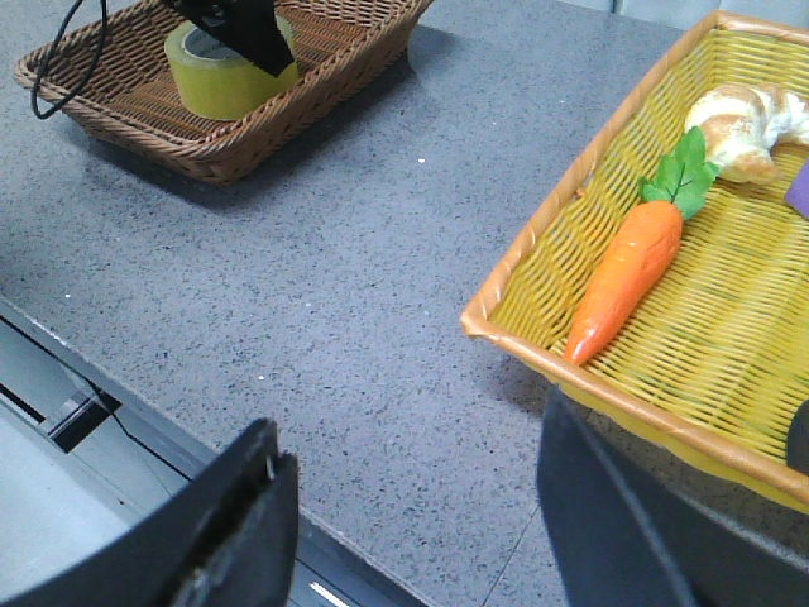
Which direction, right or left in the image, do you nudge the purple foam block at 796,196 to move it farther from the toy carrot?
right
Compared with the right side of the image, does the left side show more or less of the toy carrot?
less
